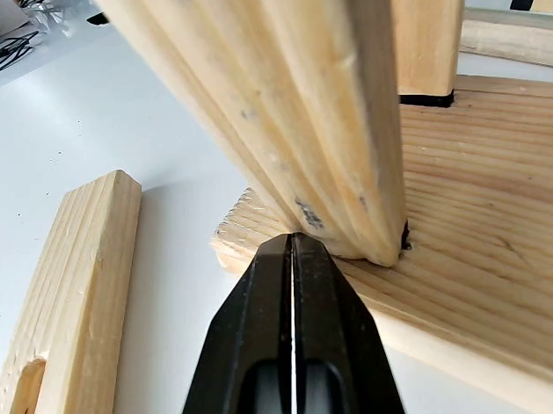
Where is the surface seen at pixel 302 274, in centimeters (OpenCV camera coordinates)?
(0.7, 1.8, 7.1)

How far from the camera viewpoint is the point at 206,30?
50mm

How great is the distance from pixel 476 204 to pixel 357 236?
0.175 ft

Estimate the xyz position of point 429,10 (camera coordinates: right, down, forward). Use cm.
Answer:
(6.2, -8.0, 11.1)

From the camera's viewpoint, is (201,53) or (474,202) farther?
(474,202)

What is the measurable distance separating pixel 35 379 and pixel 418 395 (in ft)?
0.436

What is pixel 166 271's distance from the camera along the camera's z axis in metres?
0.129

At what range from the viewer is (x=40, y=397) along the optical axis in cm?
8.5

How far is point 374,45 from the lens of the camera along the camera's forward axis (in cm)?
4.5

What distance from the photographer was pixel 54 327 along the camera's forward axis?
0.101m

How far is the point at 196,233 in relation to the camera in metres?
0.141

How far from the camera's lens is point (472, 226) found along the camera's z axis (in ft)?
0.306

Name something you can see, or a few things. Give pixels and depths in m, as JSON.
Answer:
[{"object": "leaning leg", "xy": [328, 127], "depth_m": 0.054}]

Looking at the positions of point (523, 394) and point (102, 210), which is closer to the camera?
point (523, 394)

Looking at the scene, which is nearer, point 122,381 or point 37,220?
point 122,381

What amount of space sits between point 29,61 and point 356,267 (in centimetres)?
57.9

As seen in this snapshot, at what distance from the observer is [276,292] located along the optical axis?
0.064m

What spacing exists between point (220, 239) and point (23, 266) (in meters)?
0.123
